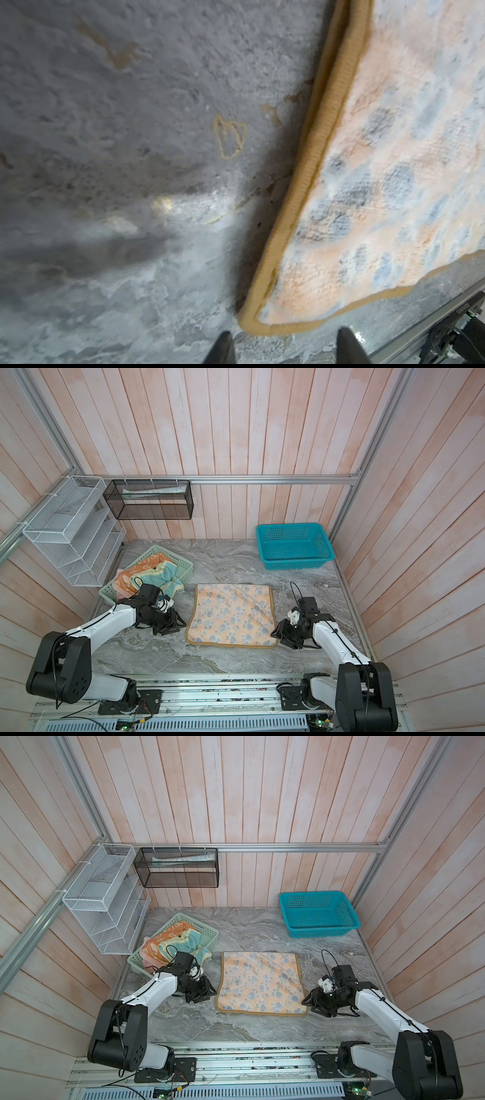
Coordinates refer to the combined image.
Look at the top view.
Q1. how far from the towel near x=460, y=117 are the gripper tips right now
A1. 0.157 meters.

